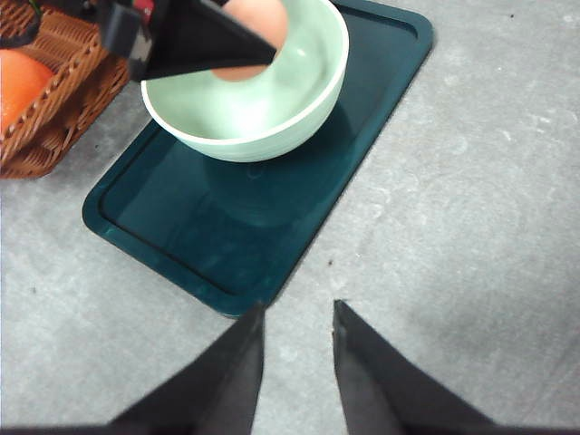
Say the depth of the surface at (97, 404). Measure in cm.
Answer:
24.3
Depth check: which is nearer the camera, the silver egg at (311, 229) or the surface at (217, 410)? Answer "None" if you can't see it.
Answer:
None
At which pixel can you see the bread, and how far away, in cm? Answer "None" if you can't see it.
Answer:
None
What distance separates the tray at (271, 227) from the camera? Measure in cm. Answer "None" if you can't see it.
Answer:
26.8
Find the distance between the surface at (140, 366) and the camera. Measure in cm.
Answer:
24.8
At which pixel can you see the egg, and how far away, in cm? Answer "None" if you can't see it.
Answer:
(258, 26), 23.2 cm
